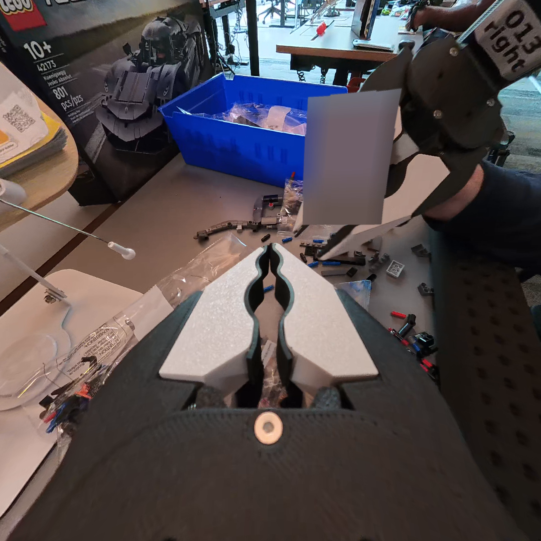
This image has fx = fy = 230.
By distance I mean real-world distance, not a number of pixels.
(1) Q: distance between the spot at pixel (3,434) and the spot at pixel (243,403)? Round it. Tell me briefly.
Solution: ~23cm
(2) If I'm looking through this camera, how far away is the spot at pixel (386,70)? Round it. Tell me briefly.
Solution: 14cm from the camera.
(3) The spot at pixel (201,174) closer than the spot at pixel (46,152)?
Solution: no
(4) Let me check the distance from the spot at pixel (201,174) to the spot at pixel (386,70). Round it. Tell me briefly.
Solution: My estimate is 38cm.
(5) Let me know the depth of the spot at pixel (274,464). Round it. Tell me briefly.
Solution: Looks like 4cm.
